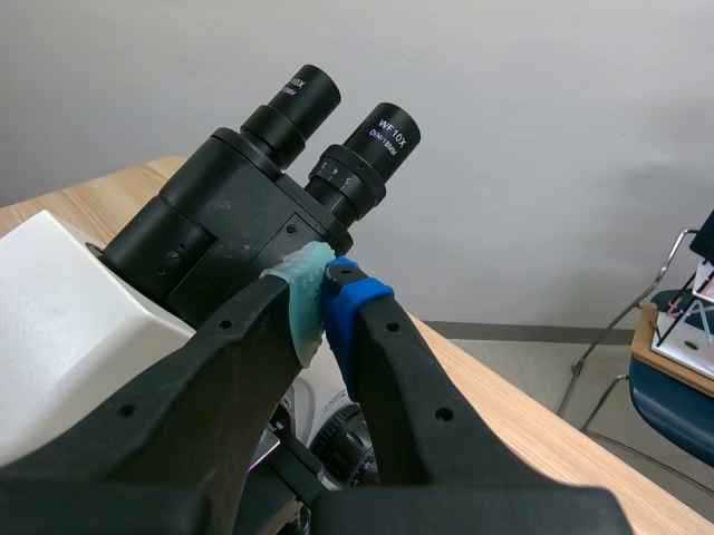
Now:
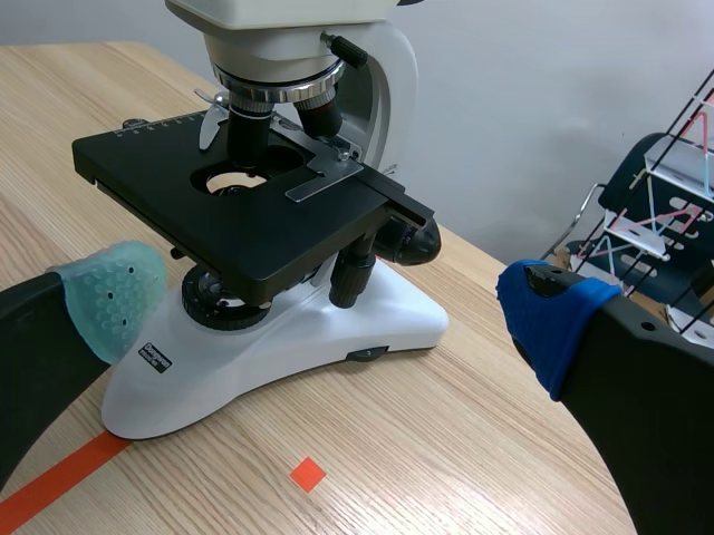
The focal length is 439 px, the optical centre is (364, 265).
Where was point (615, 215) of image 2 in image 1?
[710, 272]
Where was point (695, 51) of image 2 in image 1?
out of view
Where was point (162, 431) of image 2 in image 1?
out of view
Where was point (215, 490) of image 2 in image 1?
out of view
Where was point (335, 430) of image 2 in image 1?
out of view
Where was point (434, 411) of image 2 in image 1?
out of view
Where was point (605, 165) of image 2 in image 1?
[699, 200]
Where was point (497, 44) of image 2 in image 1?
[547, 88]
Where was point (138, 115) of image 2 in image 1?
hidden
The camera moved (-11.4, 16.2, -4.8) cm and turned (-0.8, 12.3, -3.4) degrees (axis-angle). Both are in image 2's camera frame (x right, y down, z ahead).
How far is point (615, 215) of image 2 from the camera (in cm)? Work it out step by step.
Match in image 1: (710, 272)
Lens distortion: small
With the camera's turn undone = (710, 272) rotated by (0.8, -12.3, 3.4) degrees = (577, 281)
Disparity in y = 281 - 215 = 66 px
Pixels from centre = 281 - 265 = 16 px
Depth = (focal length * move down - pixels from centre * move ahead) / disparity = (439 * 16.2 - 16 * (-4.8)) / 66 = (7111.8 - (-76.8)) / 66 = 7188.6 / 66 = 108.9 cm
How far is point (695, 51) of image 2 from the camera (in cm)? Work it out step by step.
Match in image 1: out of view, so can't triangulate
Depth: about 106.6 cm
